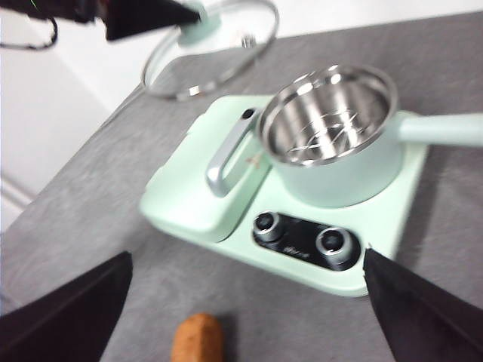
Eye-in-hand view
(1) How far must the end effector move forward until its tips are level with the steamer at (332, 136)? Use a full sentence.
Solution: In the pointing direction, the distance still to close between the jaws and the steamer at (332, 136) is 11.7 in.
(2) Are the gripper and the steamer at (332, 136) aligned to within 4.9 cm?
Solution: nope
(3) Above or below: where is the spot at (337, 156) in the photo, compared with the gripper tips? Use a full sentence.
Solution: The spot at (337, 156) appears above the gripper tips in the photo.
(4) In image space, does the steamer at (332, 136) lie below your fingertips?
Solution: Nope.
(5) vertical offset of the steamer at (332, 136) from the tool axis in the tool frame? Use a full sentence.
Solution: The up/down move of the end effector in its own frame that lines it up with the steamer at (332, 136) is 1.1 in down.
